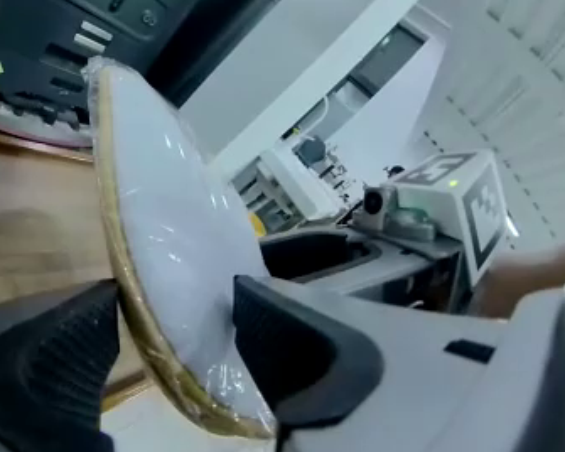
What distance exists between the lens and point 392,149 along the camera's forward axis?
5388 mm

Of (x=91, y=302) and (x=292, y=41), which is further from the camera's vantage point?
(x=292, y=41)

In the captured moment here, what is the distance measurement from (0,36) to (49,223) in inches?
22.32

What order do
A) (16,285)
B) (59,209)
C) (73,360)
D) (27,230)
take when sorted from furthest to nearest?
(59,209), (27,230), (16,285), (73,360)

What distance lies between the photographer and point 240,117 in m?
0.672

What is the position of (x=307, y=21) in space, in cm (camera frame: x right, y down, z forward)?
(11.6, -55.0, 59.4)

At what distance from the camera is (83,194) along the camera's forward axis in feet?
0.803

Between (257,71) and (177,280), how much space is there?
71.5 cm

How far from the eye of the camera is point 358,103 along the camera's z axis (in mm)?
5708

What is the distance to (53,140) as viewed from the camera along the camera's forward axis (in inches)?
20.45

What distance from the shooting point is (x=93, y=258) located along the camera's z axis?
0.228m

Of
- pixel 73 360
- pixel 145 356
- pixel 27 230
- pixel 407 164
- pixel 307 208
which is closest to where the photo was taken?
pixel 73 360

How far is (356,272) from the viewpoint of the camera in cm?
14.5

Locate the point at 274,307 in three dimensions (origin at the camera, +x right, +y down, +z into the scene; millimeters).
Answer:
(-2, 26, 83)

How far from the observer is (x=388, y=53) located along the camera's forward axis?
17.827 feet

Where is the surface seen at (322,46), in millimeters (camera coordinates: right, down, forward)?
(140, -453, 592)

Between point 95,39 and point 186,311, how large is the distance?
73.0 cm

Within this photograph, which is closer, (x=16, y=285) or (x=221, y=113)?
(x=16, y=285)

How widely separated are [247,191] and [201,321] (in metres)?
1.479

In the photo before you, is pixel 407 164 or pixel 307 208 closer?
pixel 307 208

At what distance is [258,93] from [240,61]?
0.134 metres

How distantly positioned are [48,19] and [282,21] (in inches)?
25.64

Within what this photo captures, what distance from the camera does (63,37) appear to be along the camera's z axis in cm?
34.2
